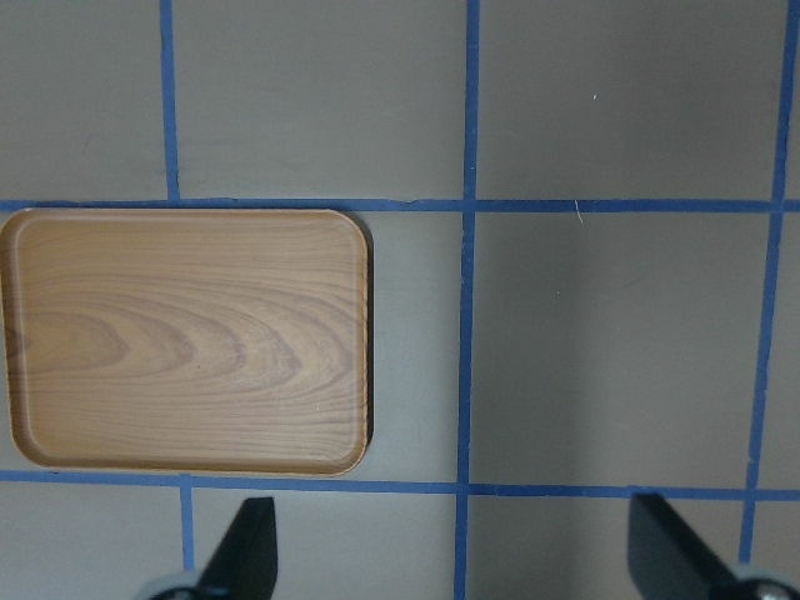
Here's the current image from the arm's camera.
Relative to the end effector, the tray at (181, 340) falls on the left.
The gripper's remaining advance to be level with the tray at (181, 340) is 33.2 centimetres.
